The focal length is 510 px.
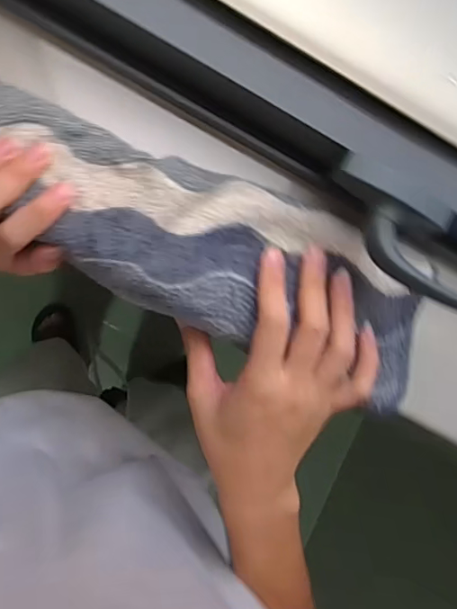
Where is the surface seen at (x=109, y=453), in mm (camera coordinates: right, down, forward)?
(-115, 140, 508)

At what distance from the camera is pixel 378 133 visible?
0.306 metres

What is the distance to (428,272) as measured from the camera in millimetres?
354

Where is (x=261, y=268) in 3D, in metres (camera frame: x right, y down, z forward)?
(0.021, -0.024, 0.336)

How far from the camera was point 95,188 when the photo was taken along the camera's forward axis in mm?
309

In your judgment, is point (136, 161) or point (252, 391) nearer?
point (136, 161)

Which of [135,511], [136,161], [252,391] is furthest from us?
[135,511]

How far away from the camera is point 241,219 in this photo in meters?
0.330

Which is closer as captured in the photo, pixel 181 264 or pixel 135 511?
pixel 181 264

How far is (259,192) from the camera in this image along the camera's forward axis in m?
0.332

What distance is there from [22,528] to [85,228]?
6.66 inches

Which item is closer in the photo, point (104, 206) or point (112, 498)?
point (104, 206)

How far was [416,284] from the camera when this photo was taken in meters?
0.312

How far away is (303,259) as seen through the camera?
34.6cm

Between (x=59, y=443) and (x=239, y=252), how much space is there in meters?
0.268

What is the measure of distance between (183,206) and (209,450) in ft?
0.544

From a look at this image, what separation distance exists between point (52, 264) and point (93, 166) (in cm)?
7.7

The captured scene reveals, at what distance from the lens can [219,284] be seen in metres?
0.335

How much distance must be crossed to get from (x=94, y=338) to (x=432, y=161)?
50.10 inches

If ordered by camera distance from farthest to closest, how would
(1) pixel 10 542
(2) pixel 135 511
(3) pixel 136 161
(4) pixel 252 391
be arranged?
(2) pixel 135 511, (4) pixel 252 391, (3) pixel 136 161, (1) pixel 10 542

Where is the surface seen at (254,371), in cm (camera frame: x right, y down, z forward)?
(1.5, 4.0, 33.6)

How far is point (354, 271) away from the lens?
34.9 centimetres

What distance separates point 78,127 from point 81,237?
2.71 inches
